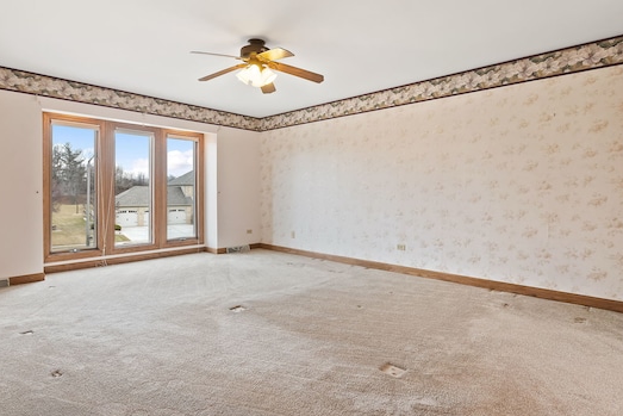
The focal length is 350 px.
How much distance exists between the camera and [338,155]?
5875 millimetres

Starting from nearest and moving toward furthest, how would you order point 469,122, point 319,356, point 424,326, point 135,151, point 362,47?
point 319,356
point 424,326
point 362,47
point 469,122
point 135,151

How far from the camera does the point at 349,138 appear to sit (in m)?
5.72

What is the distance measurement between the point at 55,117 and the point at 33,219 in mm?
1513

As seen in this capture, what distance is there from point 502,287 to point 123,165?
5.81 meters

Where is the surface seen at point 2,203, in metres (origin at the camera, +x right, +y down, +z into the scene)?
(-3.83, -0.06, 4.27)

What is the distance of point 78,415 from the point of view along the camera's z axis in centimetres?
180

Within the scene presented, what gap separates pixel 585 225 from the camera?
3639 mm

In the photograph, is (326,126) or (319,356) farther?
(326,126)

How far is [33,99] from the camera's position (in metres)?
4.46

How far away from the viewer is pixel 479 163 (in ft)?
14.3

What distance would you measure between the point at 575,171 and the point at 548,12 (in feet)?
5.47

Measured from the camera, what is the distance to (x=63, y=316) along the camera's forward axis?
10.6 ft

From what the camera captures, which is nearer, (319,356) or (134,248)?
(319,356)

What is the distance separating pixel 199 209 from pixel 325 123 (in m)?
2.94

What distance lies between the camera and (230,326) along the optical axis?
9.94 feet

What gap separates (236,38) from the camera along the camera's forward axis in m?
3.36

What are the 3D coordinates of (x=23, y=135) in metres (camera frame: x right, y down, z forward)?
(-3.70, -0.94, 4.39)

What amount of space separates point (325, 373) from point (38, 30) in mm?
3942

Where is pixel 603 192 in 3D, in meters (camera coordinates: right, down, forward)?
(2.96, -0.16, 3.52)

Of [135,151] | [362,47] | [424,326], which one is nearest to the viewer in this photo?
[424,326]

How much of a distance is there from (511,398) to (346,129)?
4.51 metres

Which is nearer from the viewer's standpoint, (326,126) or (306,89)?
(306,89)
